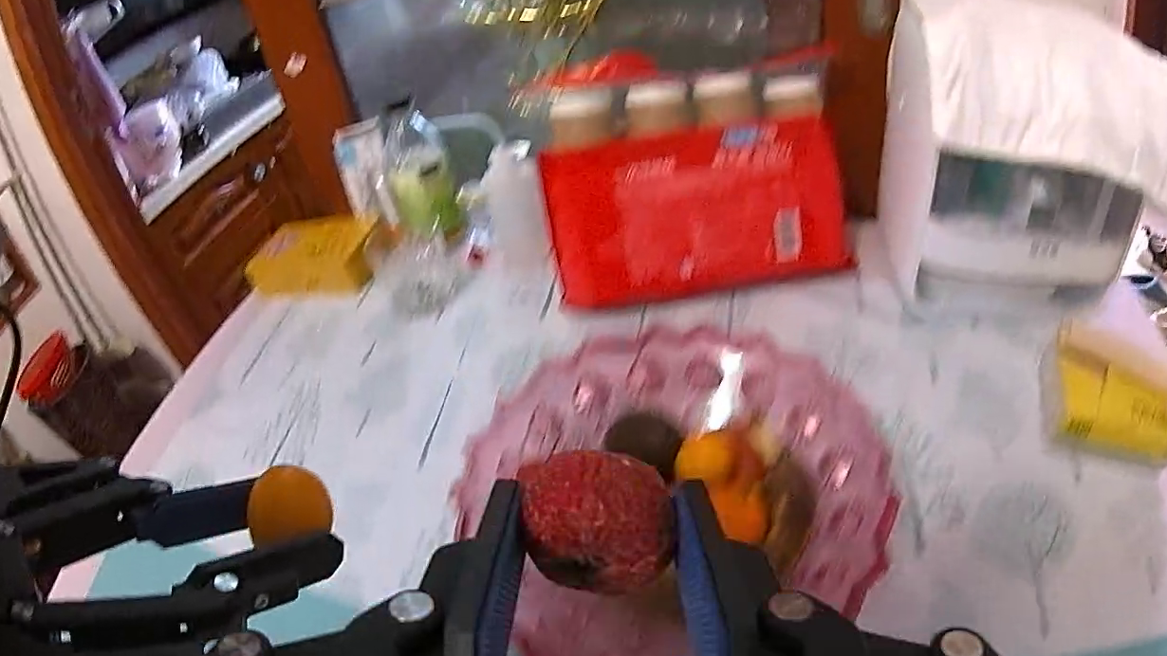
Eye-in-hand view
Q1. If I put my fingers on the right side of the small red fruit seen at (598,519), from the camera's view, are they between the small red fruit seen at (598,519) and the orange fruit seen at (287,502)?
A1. no

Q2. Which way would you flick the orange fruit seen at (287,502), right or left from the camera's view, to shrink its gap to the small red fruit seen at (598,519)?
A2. right

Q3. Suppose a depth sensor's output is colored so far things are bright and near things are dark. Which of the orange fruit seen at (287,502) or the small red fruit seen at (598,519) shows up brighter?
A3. the orange fruit

